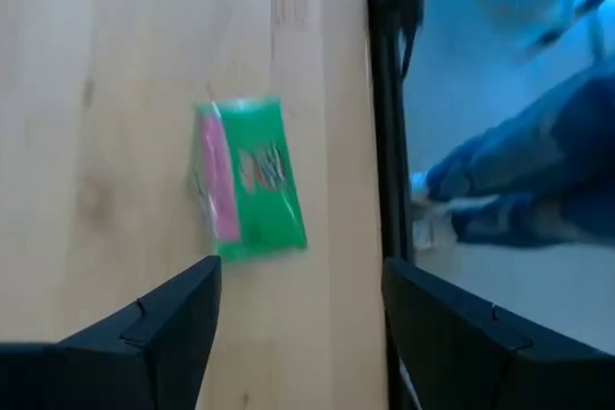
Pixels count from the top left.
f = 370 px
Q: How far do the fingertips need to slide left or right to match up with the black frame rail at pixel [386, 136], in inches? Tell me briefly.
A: Roughly 3.7 inches right.
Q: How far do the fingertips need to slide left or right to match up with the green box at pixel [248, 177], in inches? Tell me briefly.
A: Roughly 0.7 inches left.
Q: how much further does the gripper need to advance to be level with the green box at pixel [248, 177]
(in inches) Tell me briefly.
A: 2.1 inches.
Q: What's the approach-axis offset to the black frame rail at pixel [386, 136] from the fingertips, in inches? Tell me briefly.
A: 9.0 inches from the fingertips.
